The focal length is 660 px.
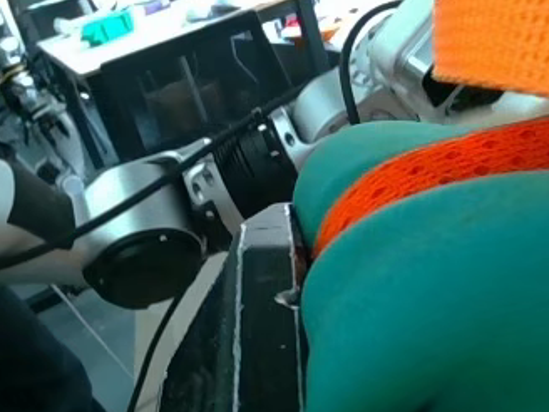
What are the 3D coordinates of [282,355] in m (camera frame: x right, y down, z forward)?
(0.001, 0.014, 0.066)

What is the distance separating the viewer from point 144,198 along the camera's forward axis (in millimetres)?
373

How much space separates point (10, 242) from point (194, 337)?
12.21 inches

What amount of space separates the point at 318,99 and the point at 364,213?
1.059 ft

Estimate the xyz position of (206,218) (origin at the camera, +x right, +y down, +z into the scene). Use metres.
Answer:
(-0.040, 0.007, 0.395)

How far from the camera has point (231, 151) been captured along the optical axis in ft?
1.29

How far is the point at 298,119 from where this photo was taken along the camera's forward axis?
1.316 feet

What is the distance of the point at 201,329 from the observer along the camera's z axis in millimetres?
74

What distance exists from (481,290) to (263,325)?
22mm

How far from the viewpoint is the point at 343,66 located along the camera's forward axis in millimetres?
364

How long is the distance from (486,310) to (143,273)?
0.34 metres

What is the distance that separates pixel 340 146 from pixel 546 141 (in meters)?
0.03

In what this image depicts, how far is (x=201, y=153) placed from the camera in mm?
394

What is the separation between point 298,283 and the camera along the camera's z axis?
0.234 ft

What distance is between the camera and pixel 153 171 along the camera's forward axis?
39.7 centimetres

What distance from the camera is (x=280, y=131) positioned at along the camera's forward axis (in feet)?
1.31

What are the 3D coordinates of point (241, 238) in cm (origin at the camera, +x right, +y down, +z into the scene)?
(-0.4, 0.4, 8.3)
